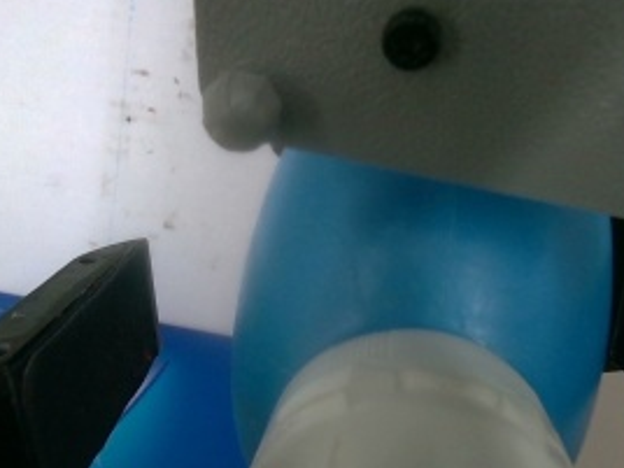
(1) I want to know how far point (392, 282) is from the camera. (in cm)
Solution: 6.8cm
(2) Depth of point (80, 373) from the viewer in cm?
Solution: 7.5cm
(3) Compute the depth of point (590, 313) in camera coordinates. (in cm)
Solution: 7.4cm
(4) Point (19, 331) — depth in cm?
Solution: 6.8cm
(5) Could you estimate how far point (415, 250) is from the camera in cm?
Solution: 6.9cm
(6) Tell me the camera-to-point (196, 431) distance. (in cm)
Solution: 27.4cm
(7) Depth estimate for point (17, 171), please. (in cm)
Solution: 35.7cm
